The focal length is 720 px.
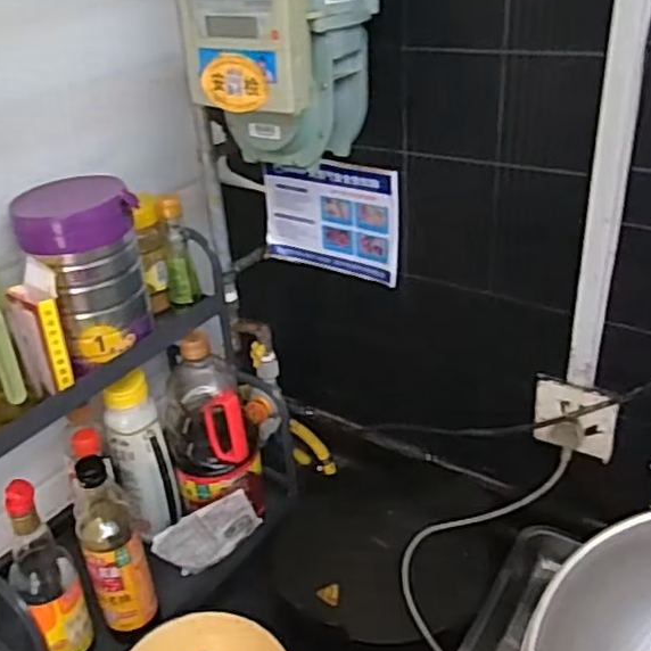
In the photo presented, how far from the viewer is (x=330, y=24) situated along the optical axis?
677 mm

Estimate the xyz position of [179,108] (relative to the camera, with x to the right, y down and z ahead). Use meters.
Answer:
(-0.187, -0.278, 0.910)

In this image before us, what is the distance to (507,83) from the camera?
73.0 cm

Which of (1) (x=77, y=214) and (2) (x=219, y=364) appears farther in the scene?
(2) (x=219, y=364)

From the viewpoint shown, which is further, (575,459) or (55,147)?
(575,459)

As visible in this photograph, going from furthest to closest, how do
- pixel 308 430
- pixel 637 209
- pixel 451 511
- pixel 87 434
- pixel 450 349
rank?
pixel 308 430
pixel 450 349
pixel 451 511
pixel 87 434
pixel 637 209

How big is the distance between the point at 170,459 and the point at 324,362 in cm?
29.5

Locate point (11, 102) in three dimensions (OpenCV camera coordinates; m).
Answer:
(-0.338, -0.240, 0.754)

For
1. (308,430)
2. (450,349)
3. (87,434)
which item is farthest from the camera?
(308,430)

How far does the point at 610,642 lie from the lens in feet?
1.622

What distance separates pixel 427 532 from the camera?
0.863 m

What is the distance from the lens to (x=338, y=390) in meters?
1.098

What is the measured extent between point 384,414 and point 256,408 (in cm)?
19.0

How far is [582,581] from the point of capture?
19.04 inches

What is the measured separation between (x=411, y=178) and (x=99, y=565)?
0.558m

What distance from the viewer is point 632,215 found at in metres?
0.729

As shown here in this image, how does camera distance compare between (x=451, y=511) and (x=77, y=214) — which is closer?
(x=77, y=214)

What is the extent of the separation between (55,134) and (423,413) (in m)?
0.612

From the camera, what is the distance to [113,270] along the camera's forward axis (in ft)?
2.509

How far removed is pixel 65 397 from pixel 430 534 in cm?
44.6

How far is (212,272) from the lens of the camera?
0.891 meters

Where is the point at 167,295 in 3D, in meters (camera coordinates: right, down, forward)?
(-0.200, -0.038, 0.903)

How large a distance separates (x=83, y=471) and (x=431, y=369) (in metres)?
0.500
